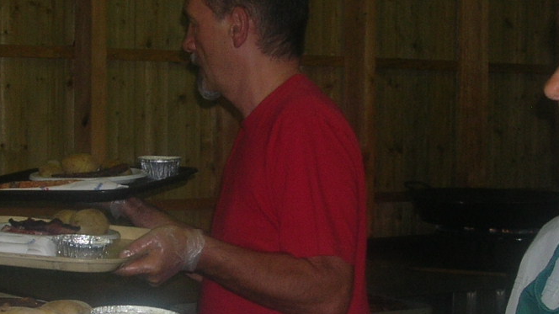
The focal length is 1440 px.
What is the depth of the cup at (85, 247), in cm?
205.0
